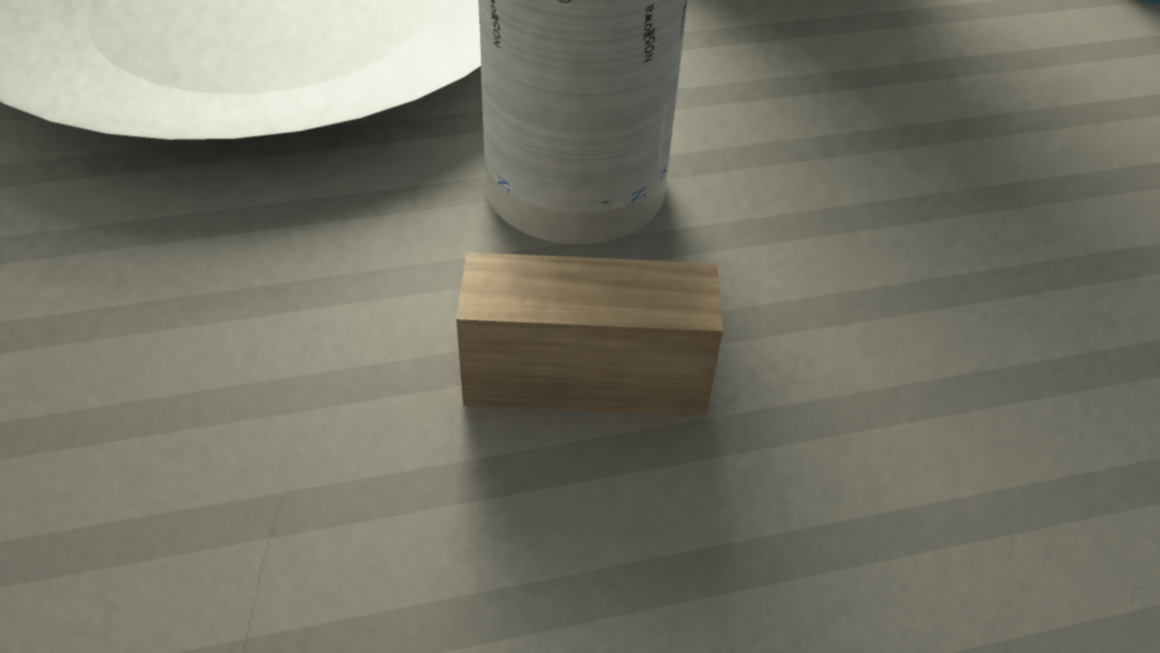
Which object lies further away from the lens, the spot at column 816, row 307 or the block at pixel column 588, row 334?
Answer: the spot at column 816, row 307
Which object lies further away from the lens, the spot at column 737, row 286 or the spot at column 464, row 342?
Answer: the spot at column 737, row 286
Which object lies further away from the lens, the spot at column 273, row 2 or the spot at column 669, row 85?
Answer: the spot at column 273, row 2
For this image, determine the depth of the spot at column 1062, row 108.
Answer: roughly 45.2 centimeters
